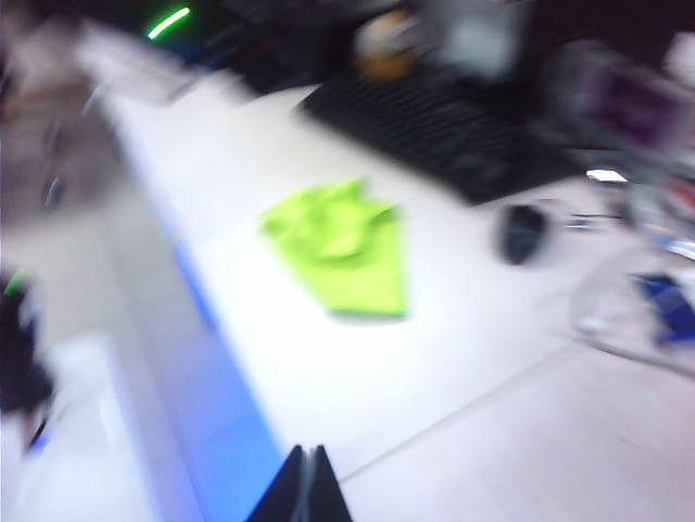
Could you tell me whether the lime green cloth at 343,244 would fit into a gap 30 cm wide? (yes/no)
Yes
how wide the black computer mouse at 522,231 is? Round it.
Around 5 cm across.
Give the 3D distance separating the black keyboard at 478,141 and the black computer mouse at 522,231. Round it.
Close to 17 cm.
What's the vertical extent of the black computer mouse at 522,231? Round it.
It's 4 cm tall.
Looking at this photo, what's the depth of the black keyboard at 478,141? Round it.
Estimated at 72 cm.
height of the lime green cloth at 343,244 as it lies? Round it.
I'd say 4 cm.
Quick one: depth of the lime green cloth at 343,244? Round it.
62 cm from the camera.
